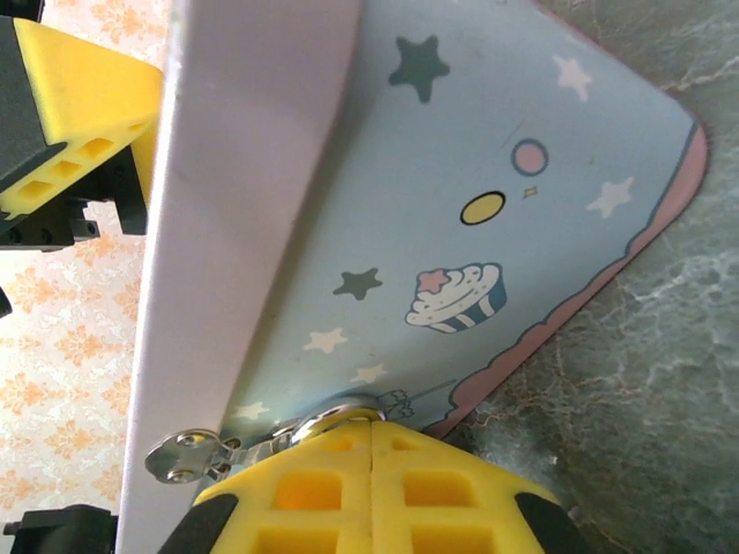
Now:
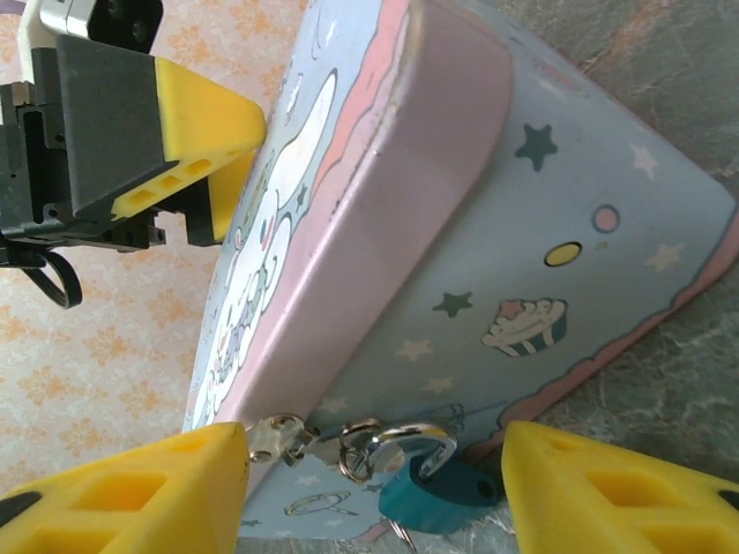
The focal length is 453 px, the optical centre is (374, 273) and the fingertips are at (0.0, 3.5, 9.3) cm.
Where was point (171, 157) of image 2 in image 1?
[54, 139]
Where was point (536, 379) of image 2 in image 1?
[483, 352]
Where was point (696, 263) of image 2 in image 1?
[651, 201]
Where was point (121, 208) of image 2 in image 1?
[14, 204]
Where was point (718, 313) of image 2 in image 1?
[680, 258]
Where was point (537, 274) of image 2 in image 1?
[455, 236]
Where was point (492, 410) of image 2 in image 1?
[440, 390]
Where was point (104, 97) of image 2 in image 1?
out of view
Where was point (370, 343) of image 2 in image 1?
[269, 344]
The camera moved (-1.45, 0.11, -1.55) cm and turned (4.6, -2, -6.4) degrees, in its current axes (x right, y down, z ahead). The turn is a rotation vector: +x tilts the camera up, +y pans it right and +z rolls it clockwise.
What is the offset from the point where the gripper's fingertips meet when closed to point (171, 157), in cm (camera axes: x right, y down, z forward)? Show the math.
In image 1: (54, 139)
Lens distortion: small
Without the rotation = (54, 139) rotated by (-4.6, 2, 6.4) degrees = (98, 148)
Shift in x = 98 - 171 = -73 px
Pixels from centre = 98 - 374 = -276 px
Depth = (focal length × move right - pixels from centre × move ahead) / shift = (453 × (-1.45) - (-276) × (-1.55)) / (-73) = (-656.85 - 427.8) / (-73) = -1084.65 / (-73) = 14.9 cm
Right of the camera = (x - centre x) × depth / focal length = (171 - 374) × 14.9 / 453 = -6.7 cm
Down from the camera = (y - centre y) × depth / focal length = (157 - 273) × 14.9 / 453 = -3.8 cm
From the fingertips = (right, down, depth) - fingertips = (-6.7, -3.8, 14.9) - (0.0, 3.5, 9.3) = (-6.7, -7.3, 5.6) cm
Is that point where the fingertips would close? no
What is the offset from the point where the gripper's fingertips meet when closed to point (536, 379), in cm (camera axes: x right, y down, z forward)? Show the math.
In image 1: (483, 352)
Lens distortion: small
Without the rotation = (483, 352) rotated by (-4.6, 2, 6.4) degrees = (490, 404)
Shift in x = 490 - 536 = -46 px
Pixels from centre = 490 - 374 = 116 px
Depth = (focal length × move right - pixels from centre × move ahead) / shift = (453 × (-1.45) - 116 × (-1.55)) / (-46) = (-656.85 - (-179.8)) / (-46) = -477.05 / (-46) = 10.4 cm
Right of the camera = (x - centre x) × depth / focal length = (536 - 374) × 10.4 / 453 = 3.7 cm
Down from the camera = (y - centre y) × depth / focal length = (379 - 273) × 10.4 / 453 = 2.4 cm
From the fingertips = (right, down, depth) - fingertips = (3.7, 2.4, 10.4) - (0.0, 3.5, 9.3) = (3.7, -1.1, 1.1) cm
Is that point where the fingertips would close? maybe
